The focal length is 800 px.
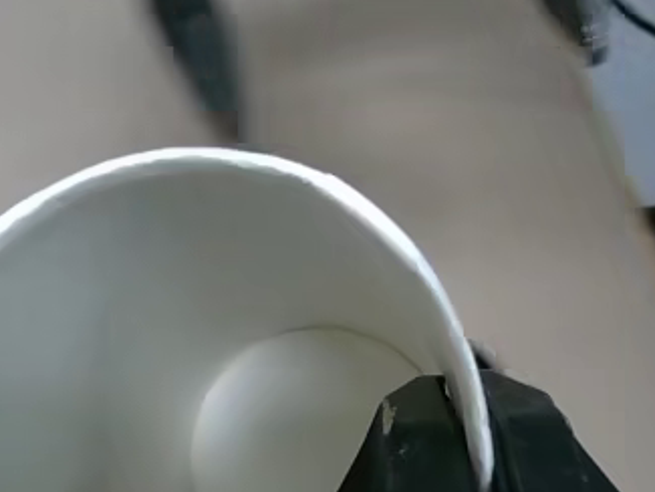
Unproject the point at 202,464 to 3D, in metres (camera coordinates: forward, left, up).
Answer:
(0.142, 0.023, -0.040)

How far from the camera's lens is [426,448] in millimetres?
70

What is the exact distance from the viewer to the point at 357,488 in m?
0.067

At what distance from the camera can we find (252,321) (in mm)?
137

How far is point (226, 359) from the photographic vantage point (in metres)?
0.143

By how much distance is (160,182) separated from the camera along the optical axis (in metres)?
0.085

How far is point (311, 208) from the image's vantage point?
0.081 m

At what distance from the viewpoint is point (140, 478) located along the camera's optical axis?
0.130 m

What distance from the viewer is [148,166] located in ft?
0.269

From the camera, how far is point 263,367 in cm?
14.2
